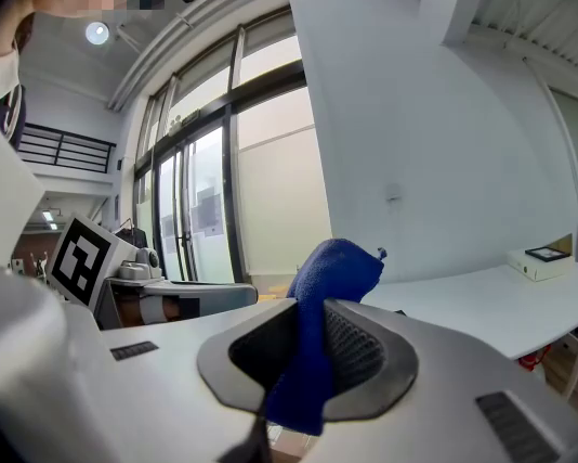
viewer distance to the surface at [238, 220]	1.53 metres.
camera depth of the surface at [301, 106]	1.25 metres.
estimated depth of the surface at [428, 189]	0.67 metres.
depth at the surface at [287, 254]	1.37 metres.
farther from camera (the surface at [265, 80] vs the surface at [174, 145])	The surface at [174, 145].
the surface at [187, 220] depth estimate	1.80 metres.
